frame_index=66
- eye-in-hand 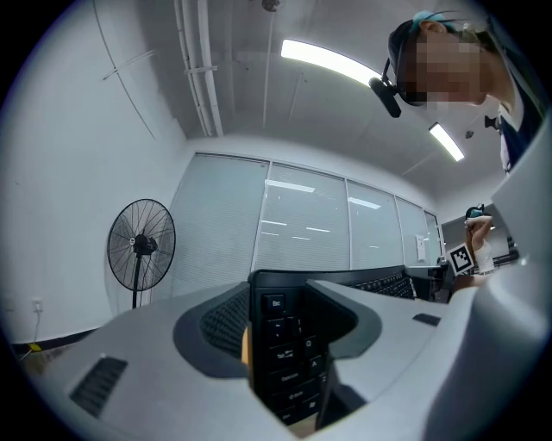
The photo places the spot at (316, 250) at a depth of 32.4 inches.
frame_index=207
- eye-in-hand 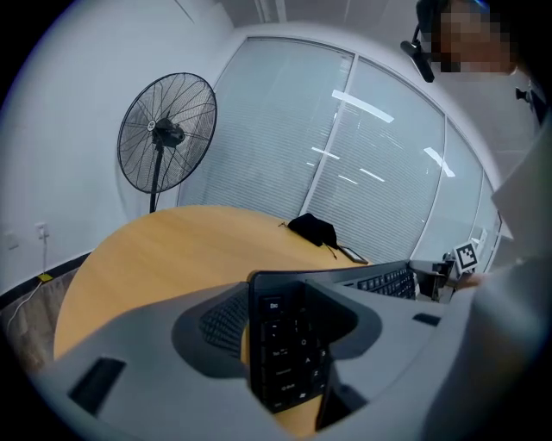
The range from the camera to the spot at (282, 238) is 19.1 inches.
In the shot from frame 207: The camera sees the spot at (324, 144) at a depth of 29.9 inches.
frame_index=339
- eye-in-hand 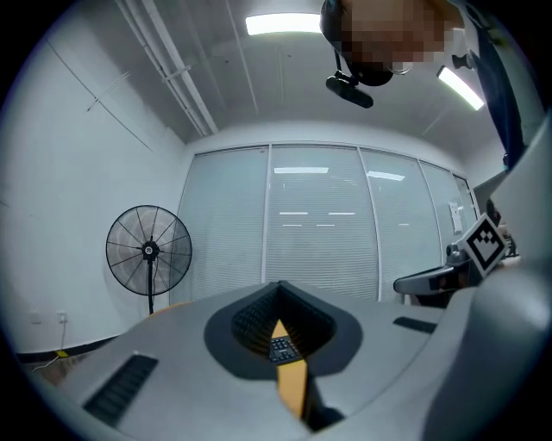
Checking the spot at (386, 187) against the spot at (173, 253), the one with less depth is the spot at (173, 253).
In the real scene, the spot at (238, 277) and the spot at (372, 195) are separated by 60.2 inches, point to point.
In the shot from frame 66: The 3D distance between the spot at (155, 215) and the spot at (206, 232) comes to 12.8 inches.
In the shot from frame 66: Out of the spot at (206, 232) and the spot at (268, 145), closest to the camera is the spot at (206, 232).
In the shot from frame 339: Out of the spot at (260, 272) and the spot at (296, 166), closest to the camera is the spot at (260, 272).
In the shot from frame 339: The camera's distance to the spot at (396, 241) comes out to 40.6 inches.
